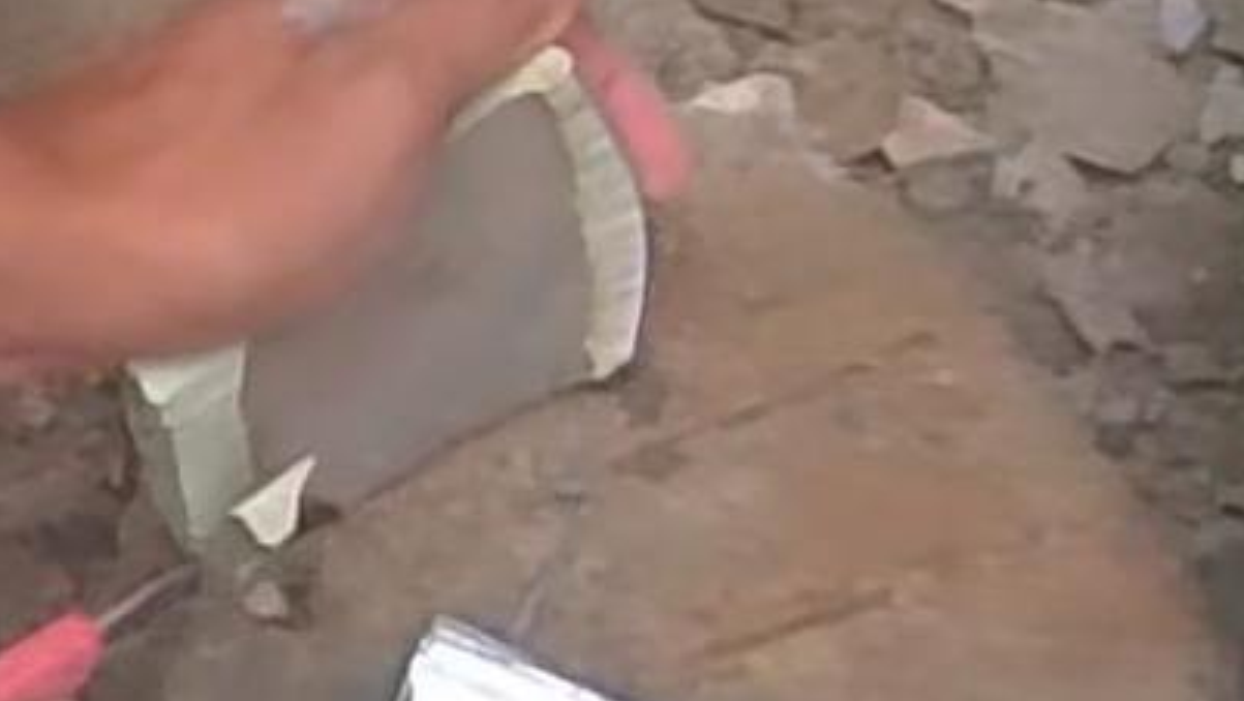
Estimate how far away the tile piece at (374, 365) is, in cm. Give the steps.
Edges: (161, 509), (636, 172)
True size ~ 11.4 cm
Size in the image = sqrt((636 - 161)**2 + (509 - 172)**2) = 582 px
Focal length ~ 2320 px
Distance from the camera = focal length * true size / size in the image = 2320 * 11.4 / 582 = 45.4 cm
